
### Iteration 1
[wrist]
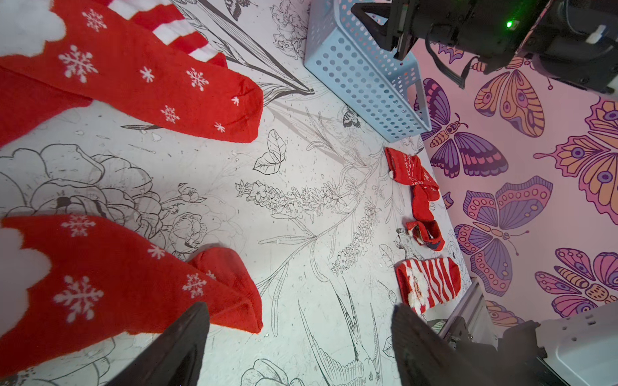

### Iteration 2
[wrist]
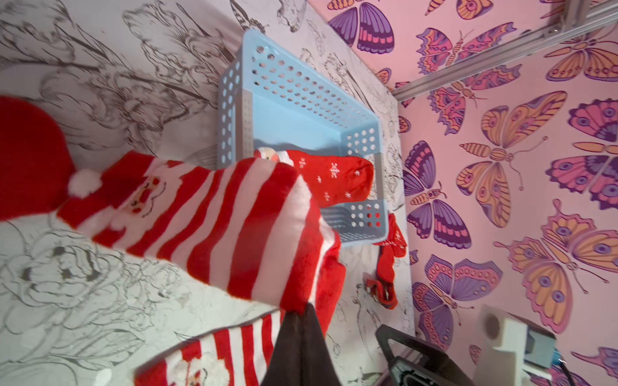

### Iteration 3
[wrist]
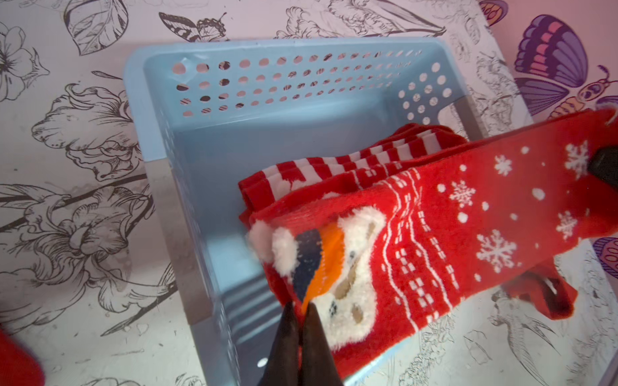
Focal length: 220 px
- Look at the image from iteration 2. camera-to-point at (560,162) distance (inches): 21.1
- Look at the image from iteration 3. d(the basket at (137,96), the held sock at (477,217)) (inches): 8.3
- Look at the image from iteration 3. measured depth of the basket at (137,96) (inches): 4.6
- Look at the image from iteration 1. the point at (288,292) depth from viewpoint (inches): 9.3
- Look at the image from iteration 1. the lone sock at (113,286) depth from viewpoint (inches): 5.5
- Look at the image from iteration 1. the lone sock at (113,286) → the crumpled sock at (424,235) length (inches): 17.7
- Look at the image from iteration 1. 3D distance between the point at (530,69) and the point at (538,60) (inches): 17.8
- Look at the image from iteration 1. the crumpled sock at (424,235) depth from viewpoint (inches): 17.0
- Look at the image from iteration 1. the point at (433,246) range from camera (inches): 18.2
